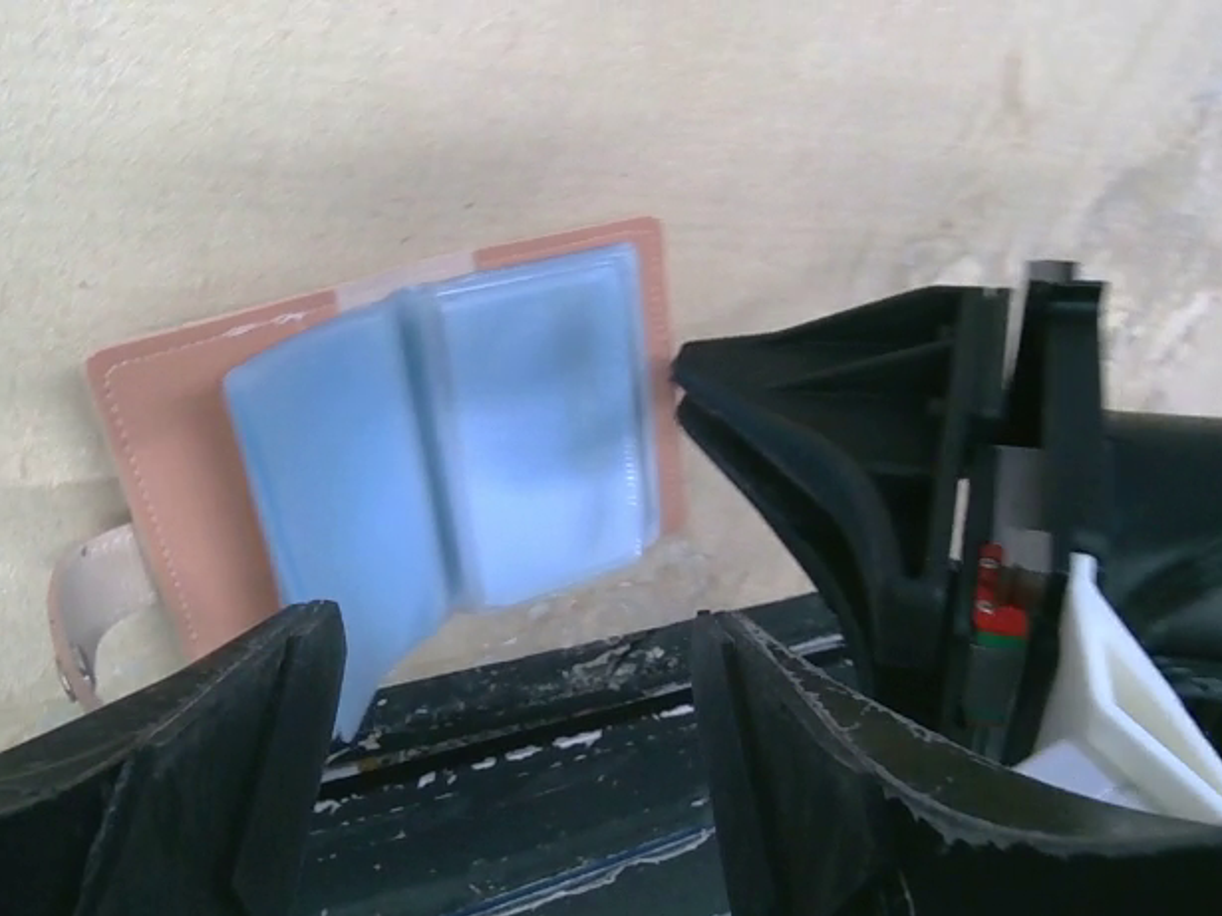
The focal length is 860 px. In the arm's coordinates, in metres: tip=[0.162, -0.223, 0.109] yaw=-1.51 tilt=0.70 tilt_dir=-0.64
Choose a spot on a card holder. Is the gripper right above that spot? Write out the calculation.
Card holder: at (446, 418)
Spot straight below the gripper: (368, 482)
Gap right in the image ~ 0.024 m
Gap up in the image ~ 0.013 m
Image right, in the arm's axes = (cos(yaw), sin(yaw)) = (cos(-1.51), sin(-1.51)) = (0.061, -0.998)
Image up, in the arm's axes = (-sin(yaw), cos(yaw)) = (0.998, 0.061)
Move = gap right * image right + gap up * image up = 0.024 * (0.061, -0.998) + 0.013 * (0.998, 0.061) = (0.014, -0.023) m
Goal = tip + move = (0.162, -0.223) + (0.014, -0.023) = (0.176, -0.246) m
Length of the move = sqrt(0.014**2 + (-0.023)**2) = 0.027 m
Lined up (within 0.02 m)? 0.027 >= 0.02, so no
